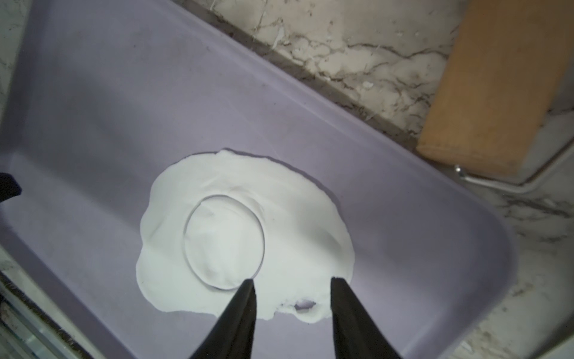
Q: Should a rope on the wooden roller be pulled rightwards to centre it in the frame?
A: No.
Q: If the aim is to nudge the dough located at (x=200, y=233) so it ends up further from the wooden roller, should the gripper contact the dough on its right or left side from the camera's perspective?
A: Right.
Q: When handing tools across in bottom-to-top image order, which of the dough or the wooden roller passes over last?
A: The wooden roller.
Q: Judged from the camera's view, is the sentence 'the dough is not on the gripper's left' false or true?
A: False.
